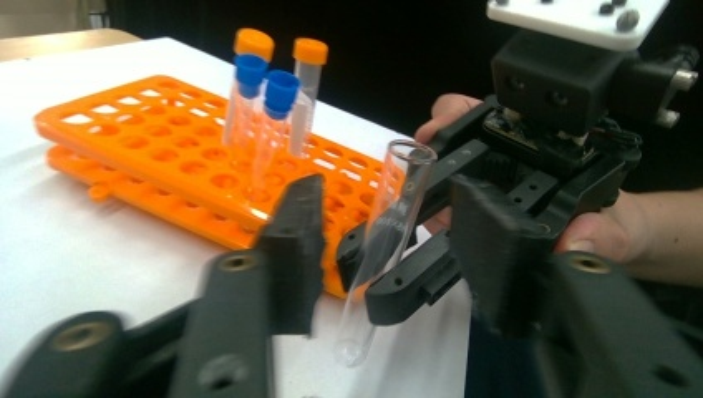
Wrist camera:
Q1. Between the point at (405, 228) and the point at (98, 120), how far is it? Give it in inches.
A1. roughly 9.4in

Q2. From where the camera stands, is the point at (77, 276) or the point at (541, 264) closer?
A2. the point at (541, 264)

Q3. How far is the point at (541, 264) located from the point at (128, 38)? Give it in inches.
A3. roughly 25.4in

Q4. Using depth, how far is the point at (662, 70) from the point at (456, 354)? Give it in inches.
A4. roughly 7.3in

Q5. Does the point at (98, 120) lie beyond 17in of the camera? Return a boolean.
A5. false

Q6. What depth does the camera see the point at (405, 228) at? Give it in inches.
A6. roughly 4.7in

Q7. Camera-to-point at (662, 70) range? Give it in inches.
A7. roughly 5.1in

